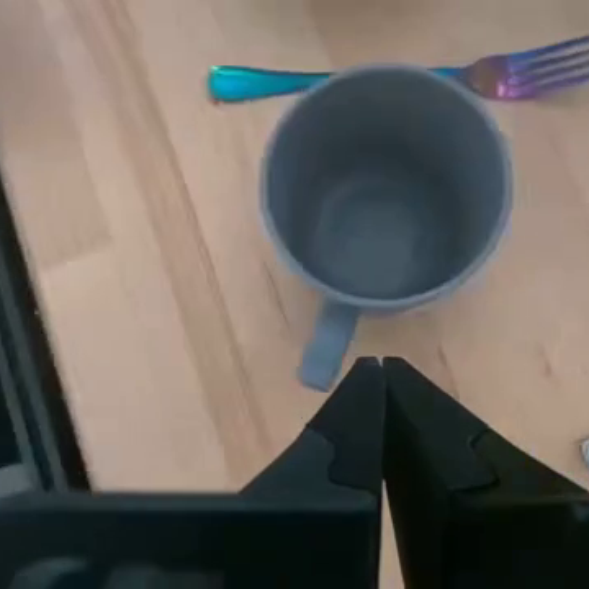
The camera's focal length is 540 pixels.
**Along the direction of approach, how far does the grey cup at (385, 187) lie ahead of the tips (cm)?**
15.6 cm

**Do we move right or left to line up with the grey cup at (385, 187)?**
right

